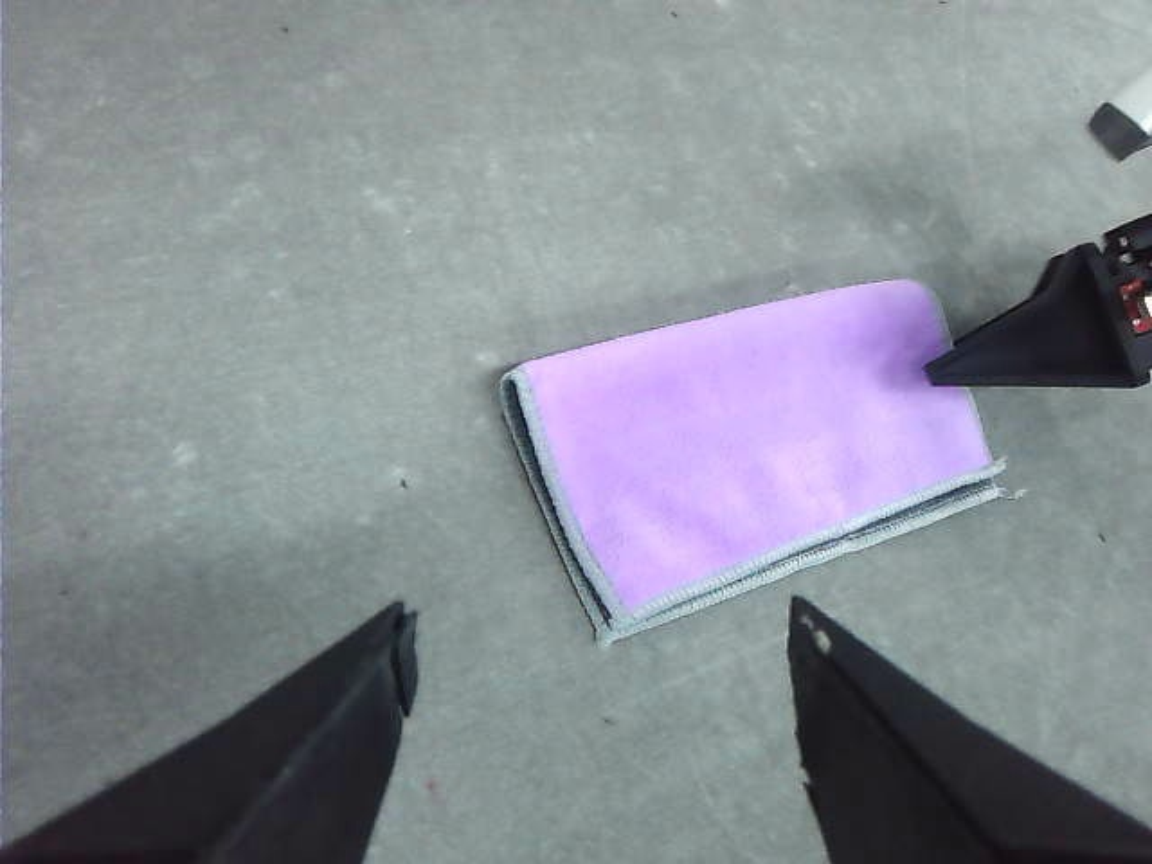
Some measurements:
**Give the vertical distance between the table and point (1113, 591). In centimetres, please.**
Its height is 0.0 centimeters.

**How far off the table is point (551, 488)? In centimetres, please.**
It's 1.5 centimeters up.

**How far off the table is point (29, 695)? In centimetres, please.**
It's 0.0 centimeters up.

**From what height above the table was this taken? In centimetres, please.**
It's 31.6 centimeters up.

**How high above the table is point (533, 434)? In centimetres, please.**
It's 1.9 centimeters up.

